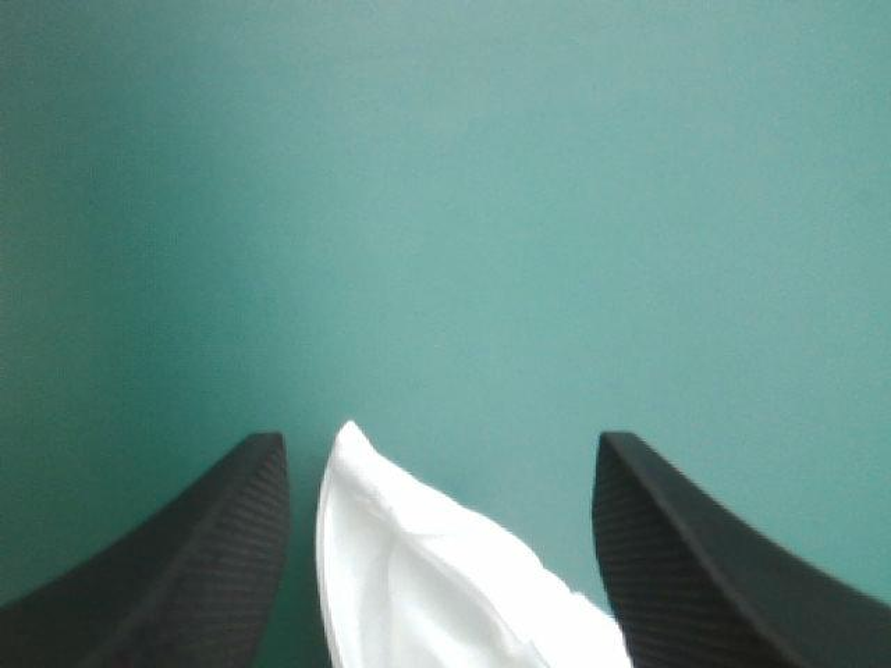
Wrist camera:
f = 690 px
Input: How far must the end effector travel sideways and vertically to aim directly at the white short-sleeved T-shirt @ <419, 586>? Measure in cm.
Output: left: 0.7, down: 6.4
Input: In gripper-forward terms, how far away is the white short-sleeved T-shirt @ <419, 586> from the tips? Measure in cm.
Output: 4.3
